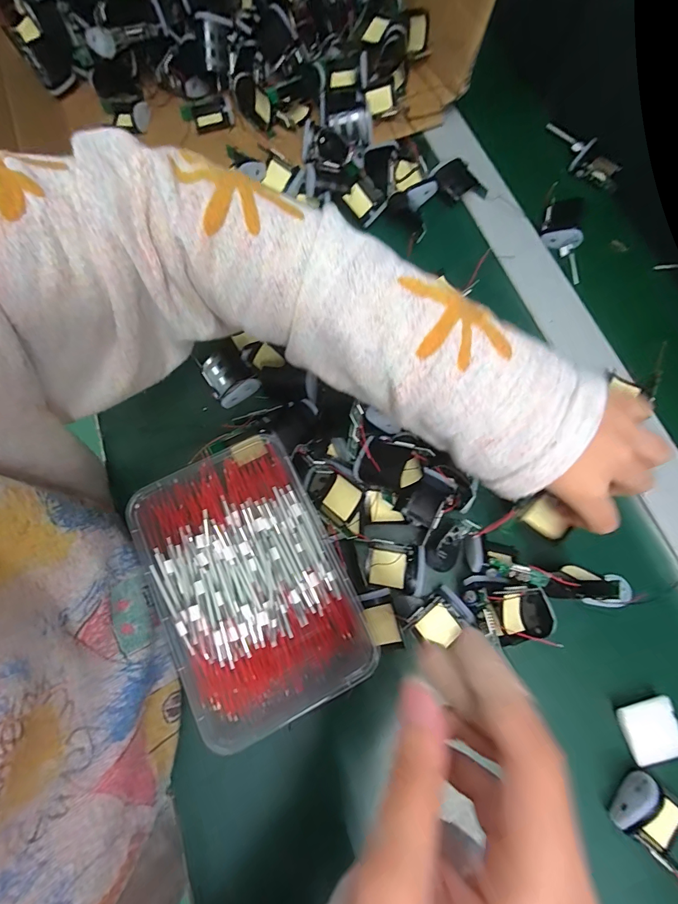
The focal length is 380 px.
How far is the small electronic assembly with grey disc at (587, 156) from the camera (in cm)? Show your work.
Opposite edges: (546, 124), (613, 188)
Actual size ≈ 9.8 cm
Size in the image = √((613 - 546)² + (188 - 124)²) = 93 px
Depth = focal length · actual size / size in the image = 380 · 9.8 / 93 = 40.0 cm
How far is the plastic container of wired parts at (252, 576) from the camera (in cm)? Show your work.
Opposite edges: (189, 464), (301, 715)
Actual size ≈ 19.0 cm
Size in the image = √((301 - 189)² + (715 - 464)²) = 275 px
Depth = focal length · actual size / size in the image = 380 · 19.0 / 275 = 26.3 cm
